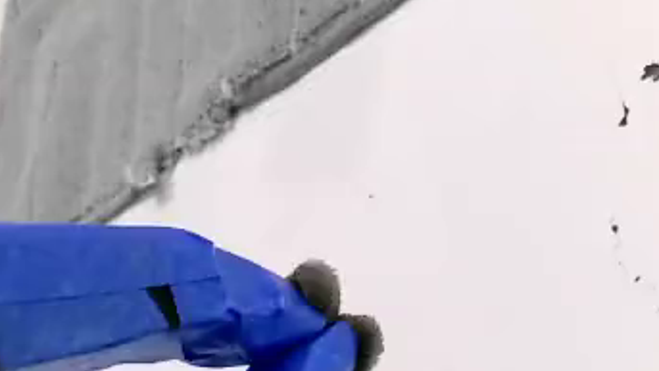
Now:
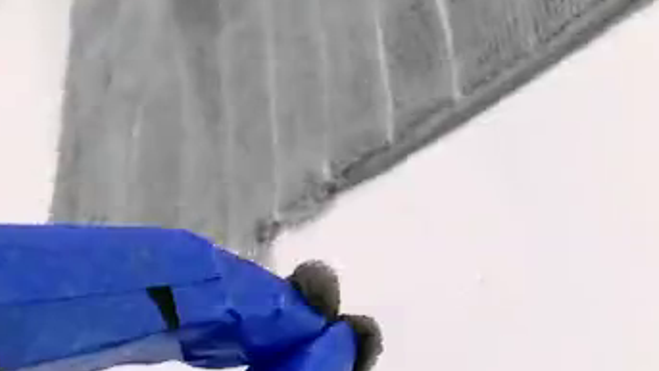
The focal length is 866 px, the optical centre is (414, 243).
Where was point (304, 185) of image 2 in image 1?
[205, 105]
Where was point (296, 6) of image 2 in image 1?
out of view
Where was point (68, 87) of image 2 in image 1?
[5, 36]
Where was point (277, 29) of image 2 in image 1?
out of view
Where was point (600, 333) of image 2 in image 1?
[491, 245]
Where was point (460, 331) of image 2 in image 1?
[346, 254]
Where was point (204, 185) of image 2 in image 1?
[112, 118]
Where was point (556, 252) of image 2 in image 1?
[452, 158]
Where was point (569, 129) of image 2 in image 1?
[476, 21]
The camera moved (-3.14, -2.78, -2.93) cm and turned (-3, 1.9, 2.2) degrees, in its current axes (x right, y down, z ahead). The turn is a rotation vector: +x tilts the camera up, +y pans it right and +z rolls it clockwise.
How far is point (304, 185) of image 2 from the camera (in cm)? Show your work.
Match in image 1: (205, 105)
Lens distortion: small
Without the rotation = (205, 105) rotated by (3, -1.9, -2.2) degrees = (166, 66)
Disparity in x = 166 − 304 = -138 px
Pixels from centre = 166 − 414 = -248 px
Depth = (focal length × move right − pixels from centre × move ahead) ÷ disparity = (866 × (-3.14) − (-248) × (-2.93)) ÷ (-138) = (-2719.24 − 726.64) ÷ (-138) = -3445.88 ÷ (-138) = 25.0 cm
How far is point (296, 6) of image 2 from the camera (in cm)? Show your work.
Match in image 1: out of view, so can't triangulate
Depth ≈ 27.5 cm
